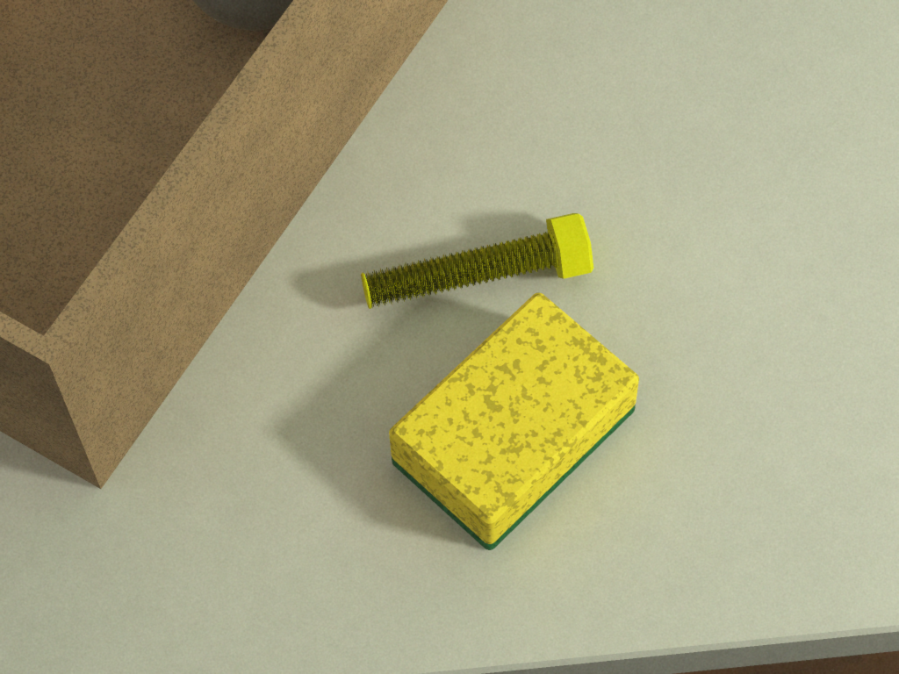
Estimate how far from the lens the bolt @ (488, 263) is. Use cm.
93.9 centimeters
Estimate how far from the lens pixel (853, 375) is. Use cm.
93.5 centimeters
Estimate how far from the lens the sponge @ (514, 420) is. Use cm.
89.4 centimeters
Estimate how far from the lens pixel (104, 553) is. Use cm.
90.7 centimeters
